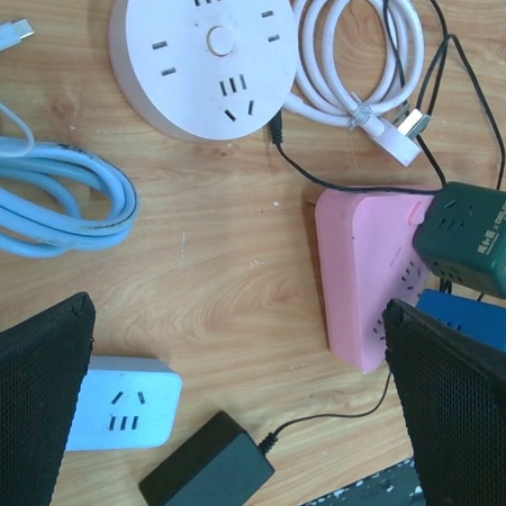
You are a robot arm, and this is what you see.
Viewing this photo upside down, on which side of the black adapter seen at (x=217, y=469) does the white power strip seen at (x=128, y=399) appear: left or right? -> Right
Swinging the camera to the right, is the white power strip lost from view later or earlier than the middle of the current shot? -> Earlier
